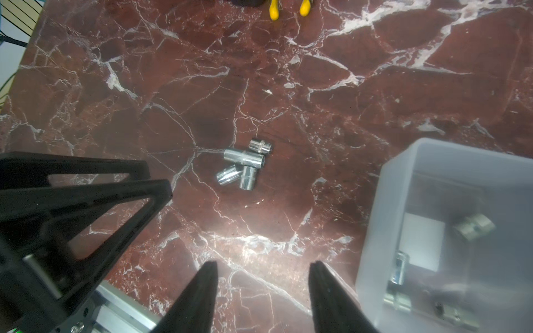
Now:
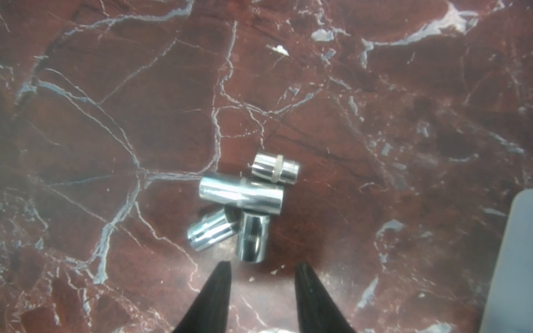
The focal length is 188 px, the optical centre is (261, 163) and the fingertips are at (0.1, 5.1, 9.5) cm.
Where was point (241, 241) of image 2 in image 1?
[242, 180]
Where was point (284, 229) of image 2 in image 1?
[264, 180]
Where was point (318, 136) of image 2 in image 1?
[284, 133]
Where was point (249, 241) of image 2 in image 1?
[246, 179]
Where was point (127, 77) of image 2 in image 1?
[194, 102]
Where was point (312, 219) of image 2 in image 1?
[279, 175]
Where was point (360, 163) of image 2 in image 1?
[305, 147]
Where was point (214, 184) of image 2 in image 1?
[230, 152]
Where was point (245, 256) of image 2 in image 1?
[243, 186]
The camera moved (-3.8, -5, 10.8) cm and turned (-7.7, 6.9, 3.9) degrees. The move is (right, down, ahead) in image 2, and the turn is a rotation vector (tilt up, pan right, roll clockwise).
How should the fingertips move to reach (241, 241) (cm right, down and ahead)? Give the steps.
In image 1: (242, 180)
Lens distortion: small
Corrected for the turn = (242, 180) rotated by (7.7, -6.9, -3.9) degrees = (219, 157)
Parallax in y = 157 − 241 = -84 px
Pixels from centre = 157 − 163 = -6 px
Depth = (focal length × move down − pixels from centre × move ahead) ÷ parallax = (188 × (-5) − (-6) × 10.8) ÷ (-84) = (-940 − (-64.8)) ÷ (-84) = -875.2 ÷ (-84) = 10.4 cm
Right of the camera ≈ -1.1 cm
Down from the camera ≈ 4.0 cm
Offset = (right, down, depth) − fingertips = (-1.1, 4.0, 10.4) − (0.1, 5.1, 9.5) = (-1.2, -1.1, 0.9) cm
Between the fingers? maybe
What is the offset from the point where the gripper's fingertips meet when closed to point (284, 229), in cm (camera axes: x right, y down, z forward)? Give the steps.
In image 1: (264, 180)
Lens distortion: small
Corrected for the turn = (264, 180) rotated by (7.7, -6.9, -3.9) degrees = (242, 155)
Parallax in y = 155 − 229 = -74 px
Pixels from centre = 155 − 163 = -8 px
Depth = (focal length × move down − pixels from centre × move ahead) ÷ parallax = (188 × (-5) − (-8) × 10.8) ÷ (-74) = (-940 − (-86.4)) ÷ (-74) = -853.6 ÷ (-74) = 11.5 cm
Right of the camera ≈ 1.4 cm
Down from the camera ≈ 3.7 cm
Offset = (right, down, depth) − fingertips = (1.4, 3.7, 11.5) − (0.1, 5.1, 9.5) = (1.3, -1.4, 2.0) cm
Between the fingers? no
